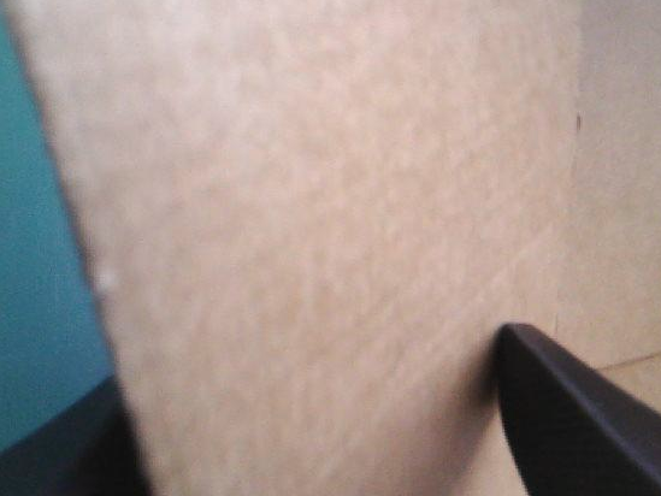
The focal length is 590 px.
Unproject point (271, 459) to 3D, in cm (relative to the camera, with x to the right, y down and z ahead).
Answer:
(-0.7, 2.6, 7.5)

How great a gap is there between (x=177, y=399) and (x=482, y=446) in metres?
0.082

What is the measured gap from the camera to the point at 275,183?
0.225 feet

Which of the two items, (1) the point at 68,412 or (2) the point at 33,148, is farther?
(2) the point at 33,148

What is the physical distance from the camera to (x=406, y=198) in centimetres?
8.9

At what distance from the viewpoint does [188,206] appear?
0.199 feet

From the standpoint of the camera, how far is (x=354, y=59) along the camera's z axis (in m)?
0.076

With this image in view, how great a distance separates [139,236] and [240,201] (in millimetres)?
12

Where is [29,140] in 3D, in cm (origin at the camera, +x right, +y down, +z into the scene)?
(-16.2, -5.9, 32.4)

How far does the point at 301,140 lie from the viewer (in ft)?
0.232

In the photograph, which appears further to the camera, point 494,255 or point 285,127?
point 494,255

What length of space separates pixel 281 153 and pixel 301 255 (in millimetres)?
13

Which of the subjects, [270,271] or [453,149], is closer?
[270,271]

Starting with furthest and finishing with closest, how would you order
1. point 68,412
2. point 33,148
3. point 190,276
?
1. point 33,148
2. point 68,412
3. point 190,276

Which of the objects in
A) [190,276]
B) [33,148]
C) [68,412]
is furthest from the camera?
[33,148]

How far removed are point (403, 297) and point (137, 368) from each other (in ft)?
0.147

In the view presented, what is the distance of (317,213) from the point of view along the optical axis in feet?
0.245

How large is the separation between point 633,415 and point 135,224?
0.230 feet

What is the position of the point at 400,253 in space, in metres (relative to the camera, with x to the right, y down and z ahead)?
(0.011, 0.001, 0.090)

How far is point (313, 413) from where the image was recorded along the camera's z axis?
8.0 centimetres

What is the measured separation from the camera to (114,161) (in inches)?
2.15

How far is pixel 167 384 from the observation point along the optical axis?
0.062m

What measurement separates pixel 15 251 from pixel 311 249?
28.6 cm
